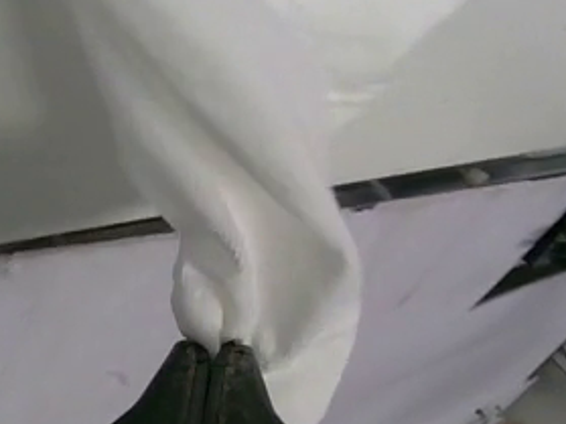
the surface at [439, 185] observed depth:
34.5cm
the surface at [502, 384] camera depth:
85.2cm
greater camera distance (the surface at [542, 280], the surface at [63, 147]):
the surface at [542, 280]
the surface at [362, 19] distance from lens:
22.7cm
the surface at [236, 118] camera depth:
14.6cm
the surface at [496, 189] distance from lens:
38.5cm
